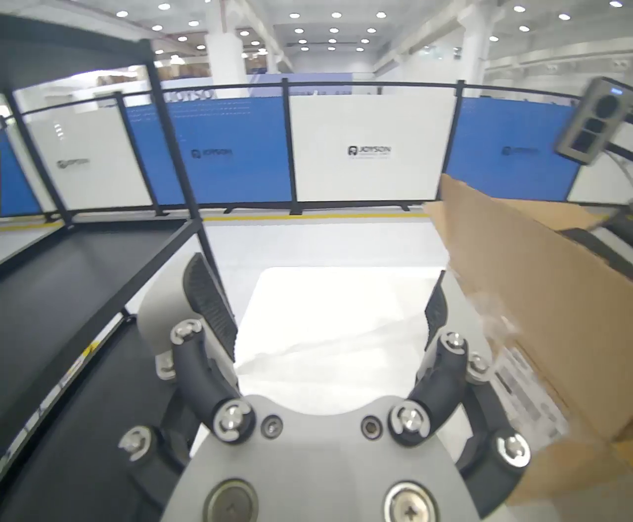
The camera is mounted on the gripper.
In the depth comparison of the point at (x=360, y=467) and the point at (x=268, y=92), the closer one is the point at (x=360, y=467).
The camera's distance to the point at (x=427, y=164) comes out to 2.30m.
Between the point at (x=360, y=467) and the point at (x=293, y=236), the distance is 2.13m.
